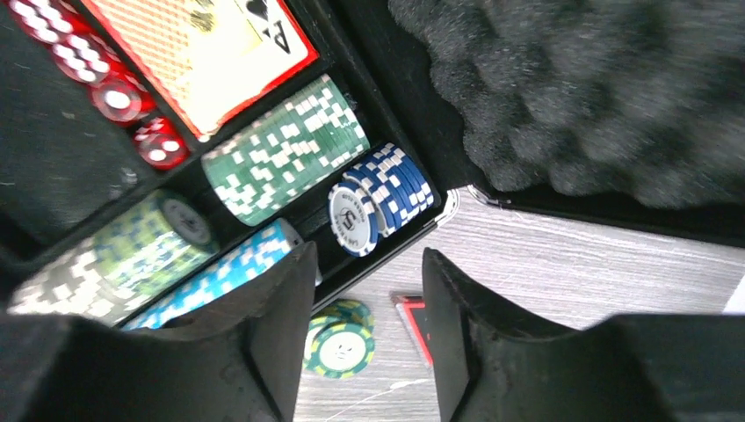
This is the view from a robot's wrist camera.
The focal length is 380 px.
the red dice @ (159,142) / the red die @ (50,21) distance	6 cm
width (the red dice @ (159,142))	2 cm
